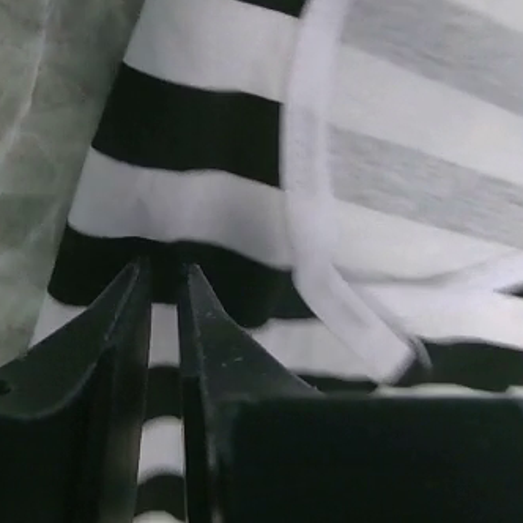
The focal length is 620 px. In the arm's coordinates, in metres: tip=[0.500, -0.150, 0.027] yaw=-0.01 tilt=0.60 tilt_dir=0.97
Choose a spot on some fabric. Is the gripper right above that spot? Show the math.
Fabric: at (399, 107)
Where the gripper would land: (153, 260)
Offset right in the picture ~ 0.068 m
Offset up in the picture ~ 0.035 m
Picture right, in the arm's axes = (cos(yaw), sin(yaw)) = (cos(-0.01), sin(-0.01)) = (1.000, -0.010)
Picture up, in the arm's axes = (-sin(yaw), cos(yaw)) = (0.010, 1.000)
Move = offset right * picture right + offset up * picture up = 0.068 * (1.000, -0.010) + 0.035 * (0.010, 1.000) = (0.068, 0.034) m
Target = tip + move = (0.500, -0.150) + (0.068, 0.034) = (0.568, -0.116) m
Length of the move = sqrt(0.068**2 + 0.034**2) = 0.076 m
Lined up (within 0.02 m)? 0.076 >= 0.02, so no
